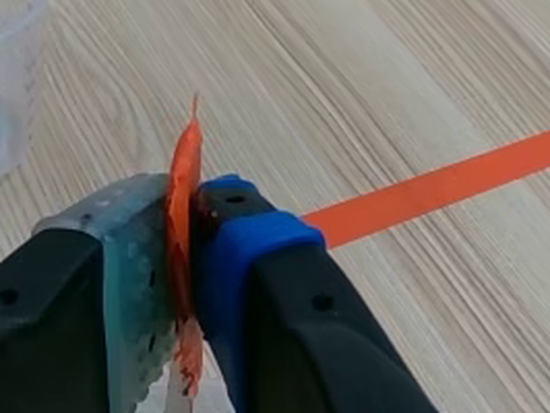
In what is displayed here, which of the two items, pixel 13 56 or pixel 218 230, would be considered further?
pixel 13 56

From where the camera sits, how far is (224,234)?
0.11 meters

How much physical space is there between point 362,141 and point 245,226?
295 millimetres

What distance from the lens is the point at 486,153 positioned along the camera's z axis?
1.334 ft

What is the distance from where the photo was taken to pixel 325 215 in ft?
1.20

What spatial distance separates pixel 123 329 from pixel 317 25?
355 mm

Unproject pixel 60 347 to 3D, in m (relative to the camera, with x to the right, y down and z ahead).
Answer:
(-0.024, 0.016, 0.090)

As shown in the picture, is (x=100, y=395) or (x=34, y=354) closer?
(x=34, y=354)

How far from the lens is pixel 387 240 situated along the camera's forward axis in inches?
14.28

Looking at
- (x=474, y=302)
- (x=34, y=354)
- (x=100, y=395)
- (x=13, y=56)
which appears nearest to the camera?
(x=34, y=354)

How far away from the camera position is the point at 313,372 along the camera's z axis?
0.256ft

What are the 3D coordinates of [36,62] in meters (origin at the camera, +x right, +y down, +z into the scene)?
(-0.089, -0.054, 0.301)

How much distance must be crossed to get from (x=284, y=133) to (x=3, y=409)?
317 millimetres

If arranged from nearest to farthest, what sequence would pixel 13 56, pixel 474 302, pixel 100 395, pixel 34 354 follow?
pixel 34 354 < pixel 100 395 < pixel 13 56 < pixel 474 302

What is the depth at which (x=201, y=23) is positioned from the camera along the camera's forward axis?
0.42m

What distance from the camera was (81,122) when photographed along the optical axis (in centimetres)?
37.0

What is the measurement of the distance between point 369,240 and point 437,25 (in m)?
0.17

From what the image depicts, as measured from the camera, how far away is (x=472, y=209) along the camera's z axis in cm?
38.3

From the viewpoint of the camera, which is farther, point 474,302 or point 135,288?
point 474,302

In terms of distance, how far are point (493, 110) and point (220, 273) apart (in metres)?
0.35

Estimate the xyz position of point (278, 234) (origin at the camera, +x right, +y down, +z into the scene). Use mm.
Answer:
(0, 4, 104)

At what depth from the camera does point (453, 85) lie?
43.3cm

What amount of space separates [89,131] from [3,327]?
0.29 m
